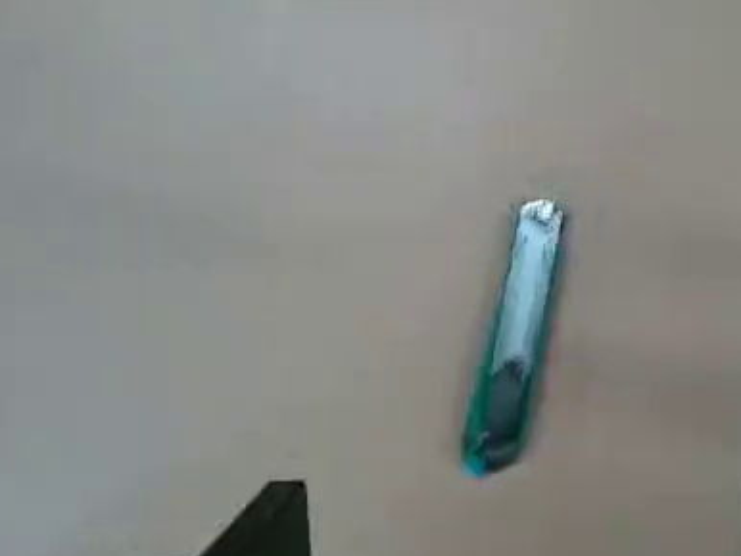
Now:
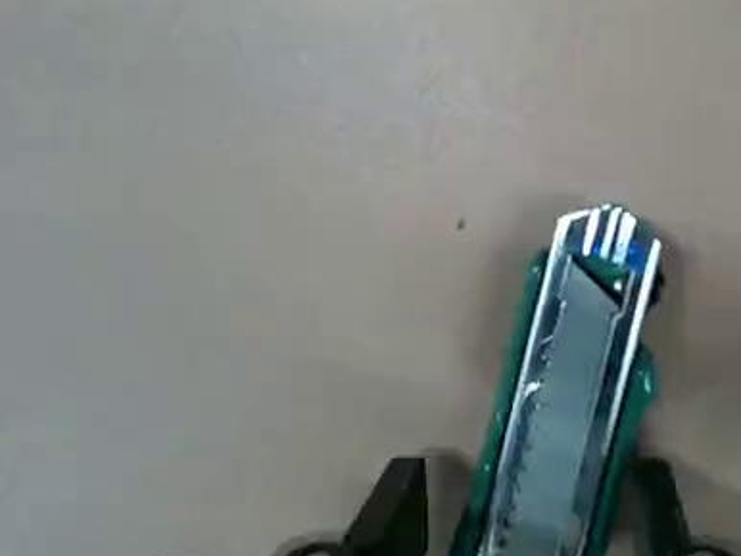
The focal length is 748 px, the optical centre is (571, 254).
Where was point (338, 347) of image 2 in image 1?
[423, 260]
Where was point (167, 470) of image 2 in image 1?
[361, 314]
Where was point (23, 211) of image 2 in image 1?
[295, 221]
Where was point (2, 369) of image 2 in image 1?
[291, 282]
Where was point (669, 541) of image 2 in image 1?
on the gripper
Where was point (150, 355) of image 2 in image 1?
[350, 271]
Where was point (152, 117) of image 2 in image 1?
[343, 181]
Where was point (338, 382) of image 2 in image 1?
[424, 273]
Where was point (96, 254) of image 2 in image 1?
[325, 234]
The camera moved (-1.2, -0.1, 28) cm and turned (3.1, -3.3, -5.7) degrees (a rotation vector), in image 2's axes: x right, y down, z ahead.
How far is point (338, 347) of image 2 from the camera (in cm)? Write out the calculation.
In image 1: (423, 260)
Lens distortion: small
Without the rotation = (423, 260) rotated by (-3.1, 3.3, 5.7) degrees = (465, 288)
Parallax in x = 465 − 338 = 127 px
Pixels from centre = 465 − 571 = -106 px
Depth = (focal length × move right − pixels from centre × move ahead) ÷ parallax = (748 × (-1.2) − (-106) × 28) ÷ 127 = (-897.6 − (-2968)) ÷ 127 = 2070.4 ÷ 127 = 16.3 cm
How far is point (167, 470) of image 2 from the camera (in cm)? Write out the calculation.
In image 1: (361, 314)
Lens distortion: small
Without the rotation = (361, 314) rotated by (-3.1, 3.3, 5.7) degrees = (399, 335)
Parallax in x = 399 − 167 = 232 px
Pixels from centre = 399 − 571 = -172 px
Depth = (focal length × move right − pixels from centre × move ahead) ÷ parallax = (748 × (-1.2) − (-172) × 28) ÷ 232 = (-897.6 − (-4816)) ÷ 232 = 3918.4 ÷ 232 = 16.9 cm
